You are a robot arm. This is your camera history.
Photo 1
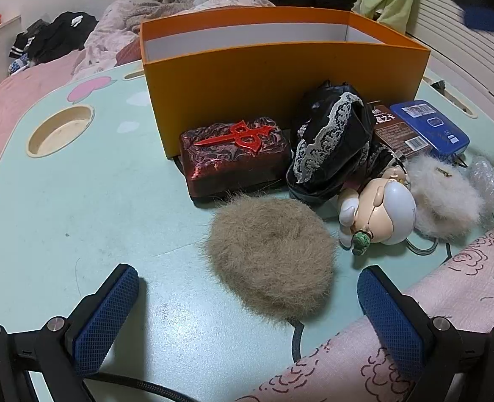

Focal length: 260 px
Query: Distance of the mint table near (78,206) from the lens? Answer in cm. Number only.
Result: 15.8
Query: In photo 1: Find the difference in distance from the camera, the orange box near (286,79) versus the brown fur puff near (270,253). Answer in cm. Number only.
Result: 4.9
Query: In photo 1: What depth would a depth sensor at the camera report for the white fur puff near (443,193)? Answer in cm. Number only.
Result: 12.9
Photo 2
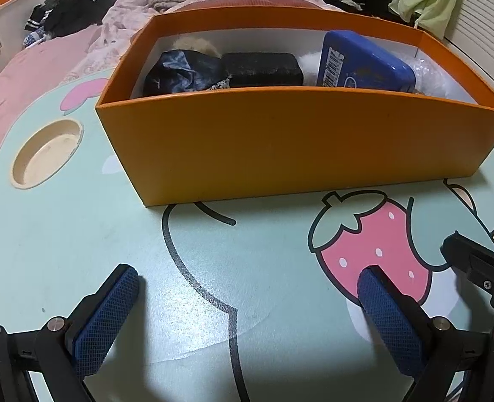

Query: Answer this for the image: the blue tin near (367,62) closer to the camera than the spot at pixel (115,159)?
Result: yes
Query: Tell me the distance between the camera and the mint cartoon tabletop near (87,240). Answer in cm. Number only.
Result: 13.4
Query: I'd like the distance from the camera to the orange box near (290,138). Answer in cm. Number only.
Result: 11.4
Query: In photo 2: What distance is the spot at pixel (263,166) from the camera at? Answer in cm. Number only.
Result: 12.9
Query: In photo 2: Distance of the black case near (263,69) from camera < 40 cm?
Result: yes
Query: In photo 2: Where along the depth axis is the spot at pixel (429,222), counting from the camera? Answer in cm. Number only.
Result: 14.1
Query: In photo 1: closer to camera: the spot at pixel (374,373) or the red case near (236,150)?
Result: spot at pixel (374,373)
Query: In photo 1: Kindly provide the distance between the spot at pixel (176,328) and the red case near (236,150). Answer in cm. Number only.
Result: 10.0
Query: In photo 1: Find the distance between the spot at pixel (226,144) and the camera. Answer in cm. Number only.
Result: 14.7
